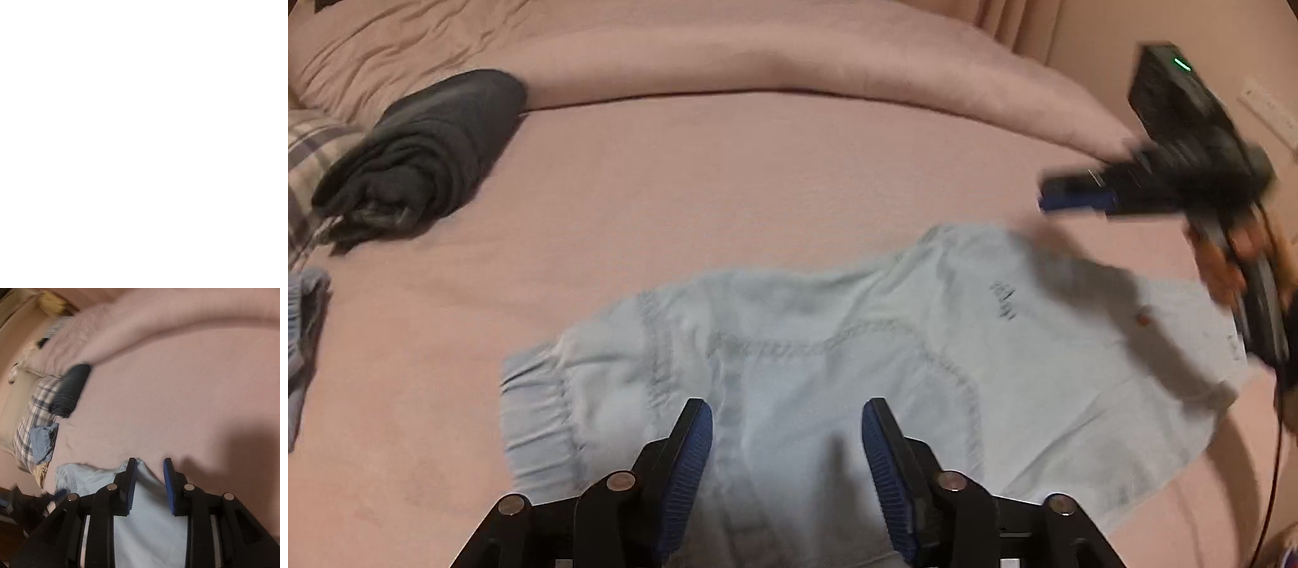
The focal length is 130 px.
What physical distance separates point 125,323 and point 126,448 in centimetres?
31.4

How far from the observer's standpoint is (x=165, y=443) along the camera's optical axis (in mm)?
160

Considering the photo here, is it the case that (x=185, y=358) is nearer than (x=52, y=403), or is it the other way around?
(x=185, y=358)

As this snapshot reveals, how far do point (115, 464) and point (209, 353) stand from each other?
0.23 meters

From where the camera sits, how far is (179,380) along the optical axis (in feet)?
0.59

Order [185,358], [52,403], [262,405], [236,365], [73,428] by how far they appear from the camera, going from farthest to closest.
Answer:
[52,403], [73,428], [185,358], [236,365], [262,405]

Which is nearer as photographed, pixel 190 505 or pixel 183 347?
pixel 190 505

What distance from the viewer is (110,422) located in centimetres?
25.6

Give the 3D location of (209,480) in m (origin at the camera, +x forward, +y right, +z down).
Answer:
(0.110, 0.067, 0.052)

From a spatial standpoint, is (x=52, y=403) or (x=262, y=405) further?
(x=52, y=403)

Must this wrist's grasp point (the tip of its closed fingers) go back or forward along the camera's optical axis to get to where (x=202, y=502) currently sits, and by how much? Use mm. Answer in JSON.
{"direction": "back", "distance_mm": 69}

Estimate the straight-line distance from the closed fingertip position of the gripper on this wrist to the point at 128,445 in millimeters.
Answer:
79

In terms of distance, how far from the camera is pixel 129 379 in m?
0.27

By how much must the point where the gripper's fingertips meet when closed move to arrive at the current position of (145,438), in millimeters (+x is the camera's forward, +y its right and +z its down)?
(57, -4, -23)

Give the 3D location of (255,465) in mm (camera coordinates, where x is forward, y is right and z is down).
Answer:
(83, 105, 35)

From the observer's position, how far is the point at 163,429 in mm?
171

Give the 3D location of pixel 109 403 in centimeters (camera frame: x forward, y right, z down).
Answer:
(28.2, -6.6, -5.2)

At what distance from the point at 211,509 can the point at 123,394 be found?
0.794 ft

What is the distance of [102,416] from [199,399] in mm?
203

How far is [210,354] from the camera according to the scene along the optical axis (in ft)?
0.51

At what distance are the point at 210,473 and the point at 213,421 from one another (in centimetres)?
5.6

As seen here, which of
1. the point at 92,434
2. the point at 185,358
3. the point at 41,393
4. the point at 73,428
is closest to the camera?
the point at 185,358

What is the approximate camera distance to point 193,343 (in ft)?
0.60

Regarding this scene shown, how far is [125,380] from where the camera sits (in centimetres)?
27.7

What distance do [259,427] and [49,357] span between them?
0.96m

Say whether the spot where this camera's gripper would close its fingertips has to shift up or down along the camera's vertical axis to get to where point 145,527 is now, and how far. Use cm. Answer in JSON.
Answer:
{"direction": "down", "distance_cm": 7.2}

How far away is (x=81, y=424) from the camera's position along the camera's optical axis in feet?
1.12
